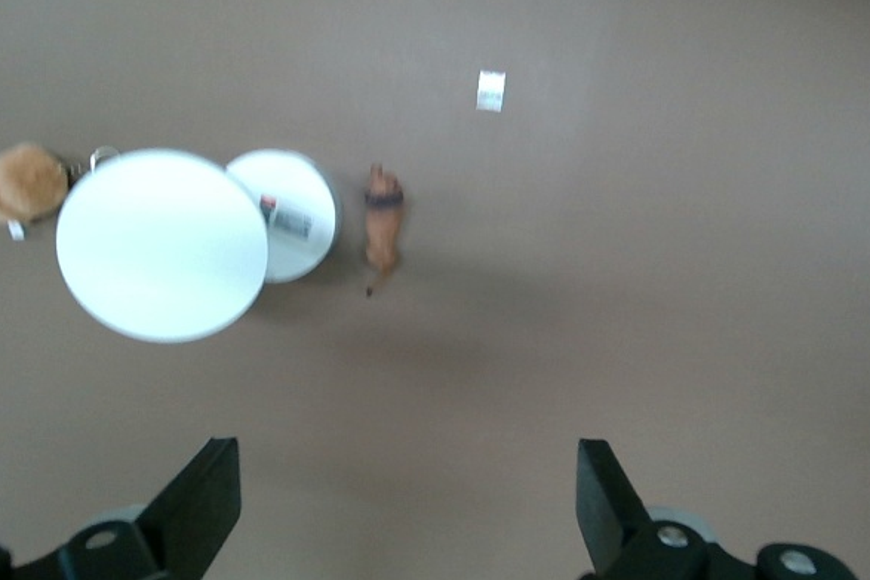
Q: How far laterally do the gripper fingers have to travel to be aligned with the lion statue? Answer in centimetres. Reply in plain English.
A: 4.6 centimeters to the left.
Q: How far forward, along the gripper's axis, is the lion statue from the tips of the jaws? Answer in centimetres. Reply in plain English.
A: Looks like 34.7 centimeters.
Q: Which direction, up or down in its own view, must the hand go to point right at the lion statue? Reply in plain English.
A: Up, in its own frame.
